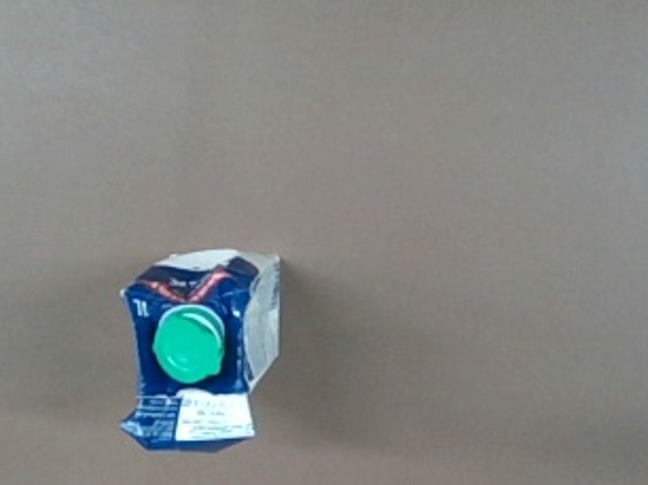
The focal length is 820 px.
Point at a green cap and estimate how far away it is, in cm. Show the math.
Position in the image: (187, 339)
Edges: (188, 306), (188, 382)
Apparent size = 382 − 306 = 76 px
Physical size ≈ 3.4 cm
Distance = focal length × physical size ÷ apparent size = 820 × 3.4 ÷ 76 = 36.7 cm
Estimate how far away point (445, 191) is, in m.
0.55
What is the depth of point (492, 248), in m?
0.55
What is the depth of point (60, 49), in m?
0.53
